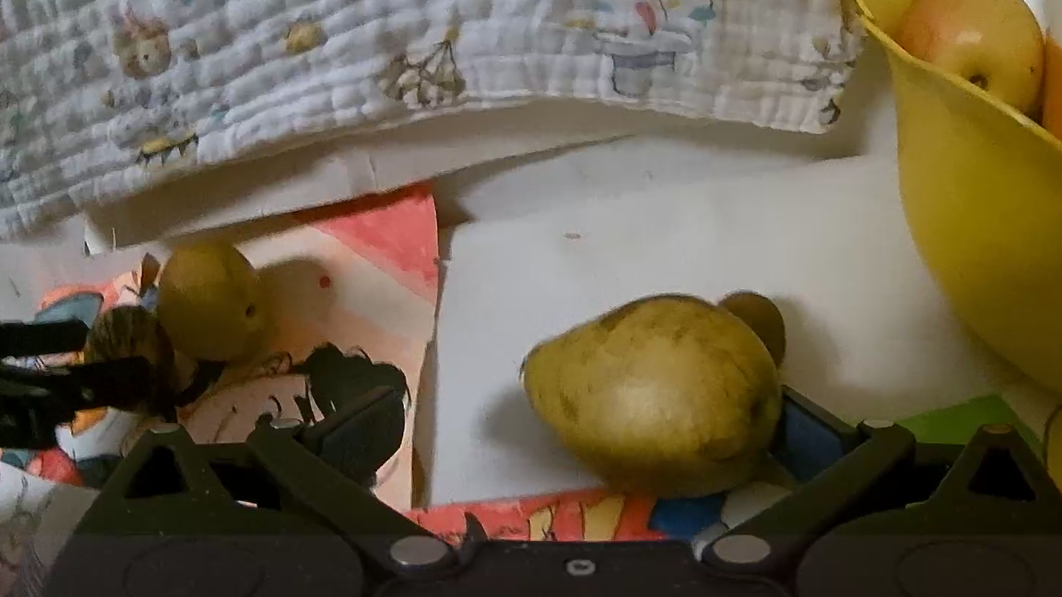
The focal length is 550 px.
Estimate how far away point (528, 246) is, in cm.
23.9
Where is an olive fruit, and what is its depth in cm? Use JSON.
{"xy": [206, 301], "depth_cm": 19.0}
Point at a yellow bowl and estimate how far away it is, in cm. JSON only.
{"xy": [1016, 282], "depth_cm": 11.6}
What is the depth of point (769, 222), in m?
0.222
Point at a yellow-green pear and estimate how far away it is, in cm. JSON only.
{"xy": [651, 393], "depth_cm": 11.9}
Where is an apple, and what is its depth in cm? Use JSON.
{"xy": [976, 35], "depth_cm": 12.5}
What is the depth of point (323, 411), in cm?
18.9
